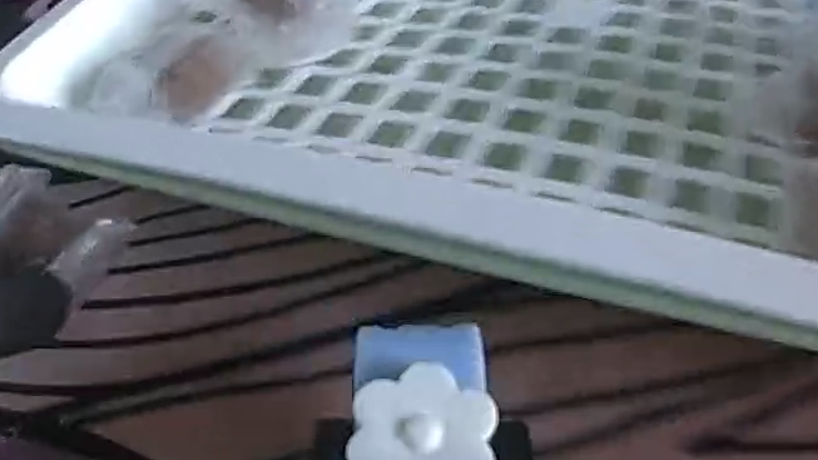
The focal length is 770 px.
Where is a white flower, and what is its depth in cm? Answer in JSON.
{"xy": [421, 434], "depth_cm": 10.5}
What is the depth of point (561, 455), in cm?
14.5
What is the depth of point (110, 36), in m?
0.24
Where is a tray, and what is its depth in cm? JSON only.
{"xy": [540, 94], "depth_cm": 20.8}
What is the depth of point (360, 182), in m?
0.15
